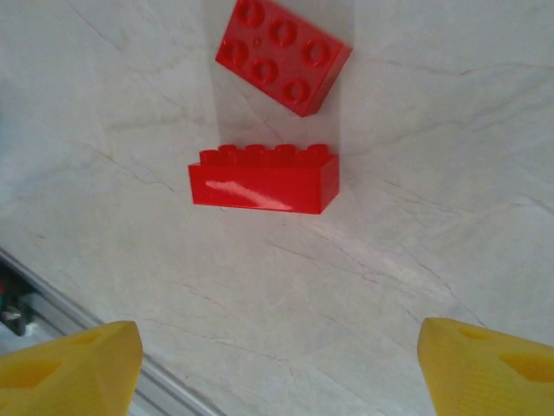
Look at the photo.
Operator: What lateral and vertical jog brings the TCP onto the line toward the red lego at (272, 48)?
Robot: Left by 0.2 cm; up by 7.0 cm.
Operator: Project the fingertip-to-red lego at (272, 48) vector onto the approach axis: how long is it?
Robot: Roughly 8.1 cm.
